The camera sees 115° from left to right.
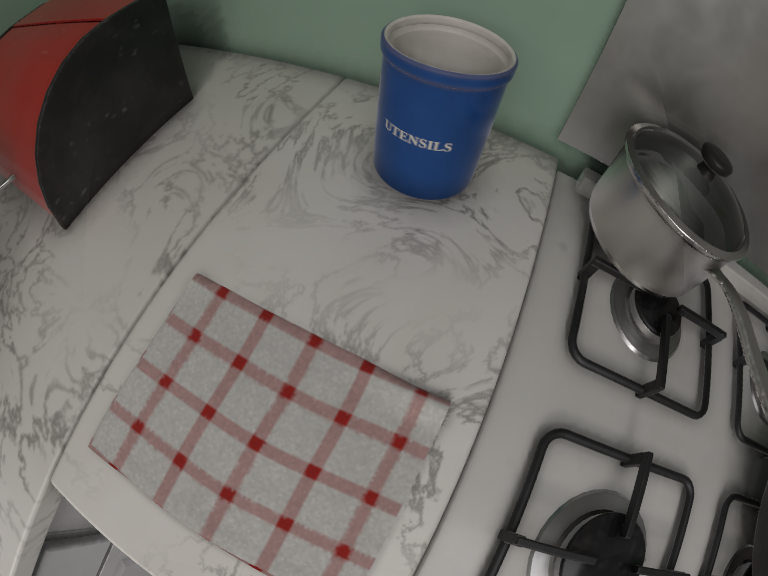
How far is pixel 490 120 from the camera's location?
0.322 m

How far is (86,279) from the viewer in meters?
0.326

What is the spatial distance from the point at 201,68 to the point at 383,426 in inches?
23.41

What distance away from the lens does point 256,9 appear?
0.443 m

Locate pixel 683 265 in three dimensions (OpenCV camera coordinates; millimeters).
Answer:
(283, -21, 283)

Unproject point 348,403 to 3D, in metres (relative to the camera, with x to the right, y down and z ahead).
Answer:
(-0.029, 0.094, 0.300)

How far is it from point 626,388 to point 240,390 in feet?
1.233

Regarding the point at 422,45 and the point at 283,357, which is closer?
the point at 283,357

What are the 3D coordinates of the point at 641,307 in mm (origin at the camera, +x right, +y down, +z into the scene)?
(281, 21, 352)

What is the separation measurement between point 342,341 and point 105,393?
232 mm

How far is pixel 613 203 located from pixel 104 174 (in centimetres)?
58.4

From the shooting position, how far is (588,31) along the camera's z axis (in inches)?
11.95

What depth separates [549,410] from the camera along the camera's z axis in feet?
1.055

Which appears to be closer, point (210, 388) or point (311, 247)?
point (210, 388)

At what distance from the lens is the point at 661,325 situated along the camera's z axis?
33.5 cm

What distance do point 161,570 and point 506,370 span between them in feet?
1.173

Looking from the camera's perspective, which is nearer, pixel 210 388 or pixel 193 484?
pixel 193 484

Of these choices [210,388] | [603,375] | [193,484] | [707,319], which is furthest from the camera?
[707,319]

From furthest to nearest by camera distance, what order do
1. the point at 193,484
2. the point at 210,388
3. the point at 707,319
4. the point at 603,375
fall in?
the point at 707,319, the point at 603,375, the point at 210,388, the point at 193,484

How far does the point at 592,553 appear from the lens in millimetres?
238

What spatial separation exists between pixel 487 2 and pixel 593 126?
19.5 centimetres

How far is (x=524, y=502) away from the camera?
0.877ft

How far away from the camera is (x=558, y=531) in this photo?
266mm
